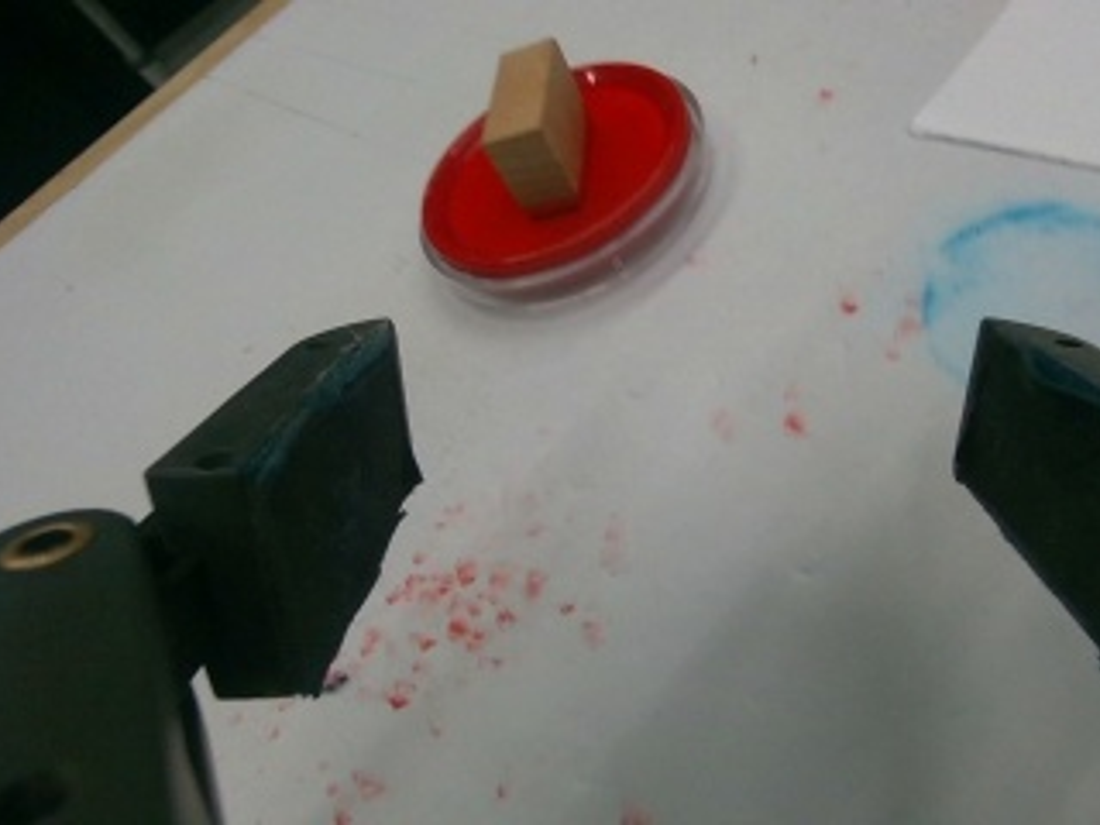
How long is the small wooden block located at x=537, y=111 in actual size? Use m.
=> 0.039 m
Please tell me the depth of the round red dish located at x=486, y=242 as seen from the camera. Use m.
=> 0.185 m
